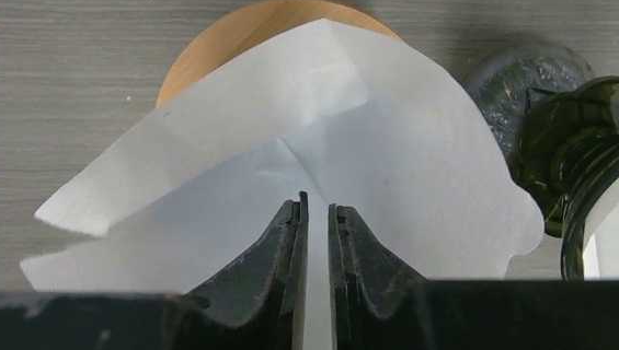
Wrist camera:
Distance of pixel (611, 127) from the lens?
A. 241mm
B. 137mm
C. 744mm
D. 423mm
A
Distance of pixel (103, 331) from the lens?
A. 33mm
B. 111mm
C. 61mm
A
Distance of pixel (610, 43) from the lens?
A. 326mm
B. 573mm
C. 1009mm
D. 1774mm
A
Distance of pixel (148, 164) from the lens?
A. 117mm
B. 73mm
A
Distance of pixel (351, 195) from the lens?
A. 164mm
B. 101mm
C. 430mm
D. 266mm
A
